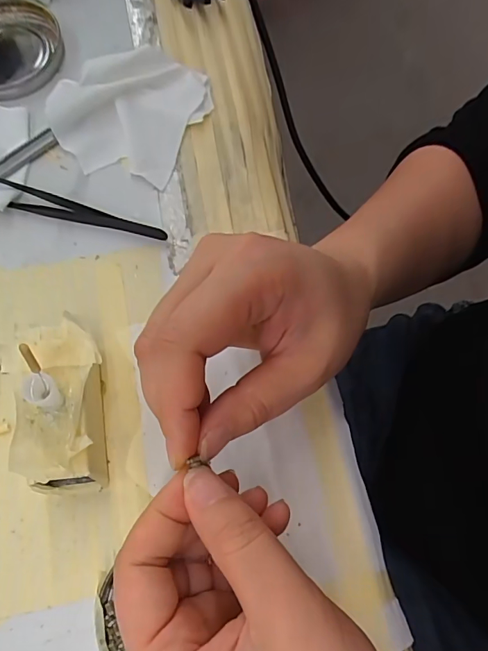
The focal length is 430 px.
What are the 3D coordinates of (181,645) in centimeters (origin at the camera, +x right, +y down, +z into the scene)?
(-1.9, 9.9, 11.2)

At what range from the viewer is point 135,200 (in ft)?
0.965

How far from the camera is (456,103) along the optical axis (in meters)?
2.116

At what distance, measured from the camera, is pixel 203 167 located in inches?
11.86

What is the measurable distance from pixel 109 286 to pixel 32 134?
0.415ft

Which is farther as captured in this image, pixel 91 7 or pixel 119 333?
pixel 91 7

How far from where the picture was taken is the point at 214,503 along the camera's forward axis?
132mm

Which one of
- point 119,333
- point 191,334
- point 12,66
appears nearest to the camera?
point 191,334

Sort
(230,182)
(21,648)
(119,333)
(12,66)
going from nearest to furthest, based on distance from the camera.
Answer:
(21,648) < (119,333) < (230,182) < (12,66)

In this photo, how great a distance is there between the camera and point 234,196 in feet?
0.965

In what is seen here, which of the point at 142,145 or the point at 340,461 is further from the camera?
the point at 142,145

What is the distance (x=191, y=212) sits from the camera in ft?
0.952

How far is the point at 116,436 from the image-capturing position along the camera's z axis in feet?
0.729

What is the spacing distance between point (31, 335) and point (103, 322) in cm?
4.8

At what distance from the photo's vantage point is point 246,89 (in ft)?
1.102

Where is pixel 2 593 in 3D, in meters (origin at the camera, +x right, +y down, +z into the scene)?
(-0.122, 0.134, 0.182)

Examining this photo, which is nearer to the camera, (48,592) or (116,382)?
(48,592)

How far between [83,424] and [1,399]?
71mm

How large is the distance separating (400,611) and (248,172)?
0.267 m

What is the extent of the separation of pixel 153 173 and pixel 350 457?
211mm

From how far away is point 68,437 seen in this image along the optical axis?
7.39 inches

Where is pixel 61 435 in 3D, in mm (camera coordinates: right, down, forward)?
(-86, 52, 189)

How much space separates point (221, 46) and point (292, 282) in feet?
0.810
